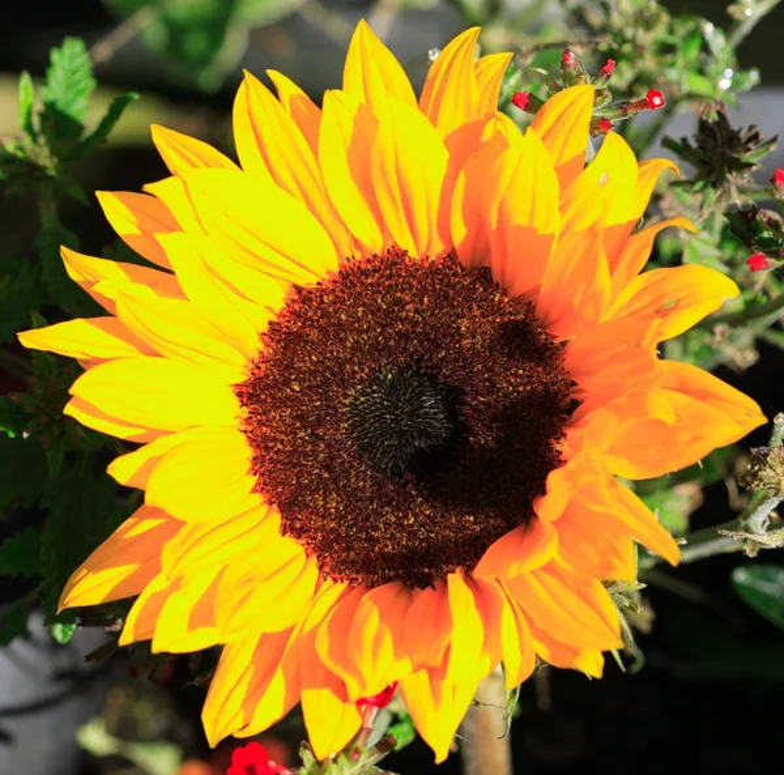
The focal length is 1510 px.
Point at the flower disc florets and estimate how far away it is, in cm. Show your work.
Pixel: (404, 417)
Edge pixels: (323, 571), (485, 268)
Size in the image = √((485 - 323)² + (571 - 268)²) = 344 px
True size ≈ 7.4 cm
Distance from the camera = focal length · true size / size in the image = 1510 · 7.4 / 344 = 32.5 cm
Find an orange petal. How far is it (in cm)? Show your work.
Pixel: (410, 181)
Edge pixels: (396, 99), (424, 256)
Size in the image = √((424 - 396)² + (256 - 99)²) = 159 px
True size ≈ 3.1 cm
Distance from the camera = focal length · true size / size in the image = 1510 · 3.1 / 159 = 29.4 cm
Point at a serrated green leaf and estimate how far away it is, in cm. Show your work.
Pixel: (67, 90)
Edge pixels: (59, 140), (75, 38)
Size in the image = √((75 - 59)² + (140 - 38)²) = 103 px
True size ≈ 2.4 cm
Distance from the camera = focal length · true size / size in the image = 1510 · 2.4 / 103 = 35.2 cm
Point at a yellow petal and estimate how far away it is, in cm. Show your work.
Pixel: (282, 156)
Edge pixels: (239, 88), (349, 252)
Size in the image = √((349 - 239)² + (252 - 88)²) = 197 px
True size ≈ 3.9 cm
Distance from the camera = focal length · true size / size in the image = 1510 · 3.9 / 197 = 29.9 cm
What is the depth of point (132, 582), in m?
0.30
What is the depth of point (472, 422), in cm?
32.4
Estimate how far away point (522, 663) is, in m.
0.28
